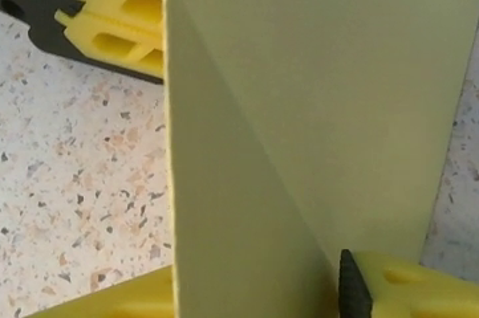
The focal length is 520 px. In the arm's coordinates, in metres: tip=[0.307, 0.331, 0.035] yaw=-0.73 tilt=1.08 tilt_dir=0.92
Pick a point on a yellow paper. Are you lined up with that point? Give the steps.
Yellow paper: pixel (323, 3)
Where the gripper would land if lowered straight down: (292, 277)
Gap right in the image ≈ 0.010 m
Gap up in the image ≈ 0.046 m
Image right, in the arm's axes = (cos(yaw), sin(yaw)) = (cos(-0.73), sin(-0.73)) = (0.745, -0.667)
Image up, in the arm's axes = (-sin(yaw), cos(yaw)) = (0.667, 0.745)
Move = gap right * image right + gap up * image up = 0.010 * (0.745, -0.667) + 0.046 * (0.667, 0.745) = (0.038, 0.028) m
Target = tip + move = (0.307, 0.331) + (0.038, 0.028) = (0.345, 0.359) m
Distance to move = sqrt(0.038^2 + 0.028^2) = 0.047 m
Lined up (within 0.02 m)? 0.047 >= 0.02, so no
